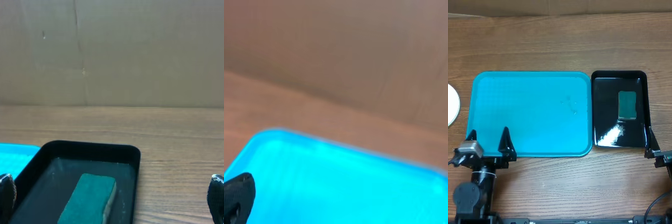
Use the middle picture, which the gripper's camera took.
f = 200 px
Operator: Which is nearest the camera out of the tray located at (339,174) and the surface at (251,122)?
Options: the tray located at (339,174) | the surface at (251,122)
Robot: the tray located at (339,174)
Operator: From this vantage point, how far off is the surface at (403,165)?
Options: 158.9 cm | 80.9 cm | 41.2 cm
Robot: 41.2 cm
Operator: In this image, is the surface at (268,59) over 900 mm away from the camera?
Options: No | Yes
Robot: No
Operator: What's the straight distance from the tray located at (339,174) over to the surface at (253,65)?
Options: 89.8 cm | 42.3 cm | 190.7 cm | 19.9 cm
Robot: 42.3 cm
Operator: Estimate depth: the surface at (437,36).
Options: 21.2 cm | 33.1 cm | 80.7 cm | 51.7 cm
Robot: 51.7 cm
